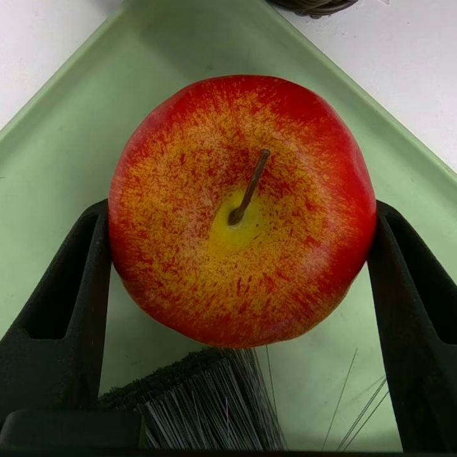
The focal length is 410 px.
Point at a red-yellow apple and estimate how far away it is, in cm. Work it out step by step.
Pixel: (240, 209)
Edges: (242, 75), (242, 346)
Apparent span = 346 - 75 = 271 px
True span ≈ 6.9 cm
Distance = focal length × true span / apparent span = 410 × 6.9 / 271 = 10.4 cm
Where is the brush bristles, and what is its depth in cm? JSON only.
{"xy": [196, 400], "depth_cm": 13.4}
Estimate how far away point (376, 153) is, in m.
0.172
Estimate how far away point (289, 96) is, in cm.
10.1
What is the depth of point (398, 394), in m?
0.087
